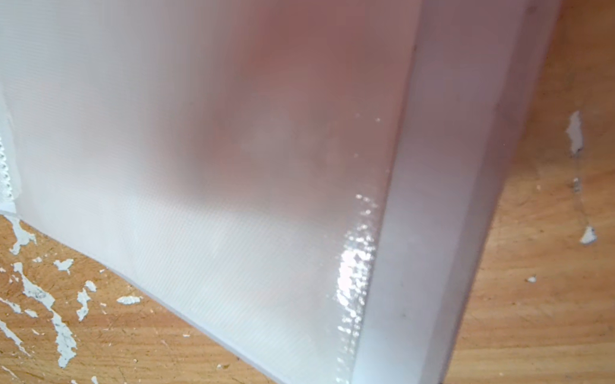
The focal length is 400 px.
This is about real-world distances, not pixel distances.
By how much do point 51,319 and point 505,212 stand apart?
235mm

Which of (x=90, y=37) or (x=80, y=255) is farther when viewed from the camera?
(x=80, y=255)

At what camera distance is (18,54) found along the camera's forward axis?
0.13 meters

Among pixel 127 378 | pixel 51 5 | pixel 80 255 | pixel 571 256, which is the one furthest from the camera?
pixel 127 378

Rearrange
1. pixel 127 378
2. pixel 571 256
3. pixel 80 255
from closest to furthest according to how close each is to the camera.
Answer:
1. pixel 571 256
2. pixel 80 255
3. pixel 127 378

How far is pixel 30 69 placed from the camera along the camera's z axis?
0.13 meters

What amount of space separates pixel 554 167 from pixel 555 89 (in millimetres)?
23

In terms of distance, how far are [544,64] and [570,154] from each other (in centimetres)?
2.8

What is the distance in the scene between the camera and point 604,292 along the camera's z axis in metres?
0.16

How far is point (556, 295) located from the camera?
0.16 m

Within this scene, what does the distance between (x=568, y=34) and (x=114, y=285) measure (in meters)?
0.20

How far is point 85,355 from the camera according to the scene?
22.1 centimetres

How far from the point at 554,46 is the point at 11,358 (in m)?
0.32

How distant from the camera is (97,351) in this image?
0.22 metres

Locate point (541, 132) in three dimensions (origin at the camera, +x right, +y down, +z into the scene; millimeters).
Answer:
(71, -17, 139)

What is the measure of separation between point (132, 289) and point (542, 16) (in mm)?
193

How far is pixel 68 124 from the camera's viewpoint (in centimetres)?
14.3

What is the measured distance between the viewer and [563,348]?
166 mm

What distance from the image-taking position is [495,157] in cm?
14.1

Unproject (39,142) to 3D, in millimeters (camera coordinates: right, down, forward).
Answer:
(-115, -20, 154)

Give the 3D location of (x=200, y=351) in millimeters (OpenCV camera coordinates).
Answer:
(-56, 76, 201)

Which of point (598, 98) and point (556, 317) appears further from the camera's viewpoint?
point (556, 317)
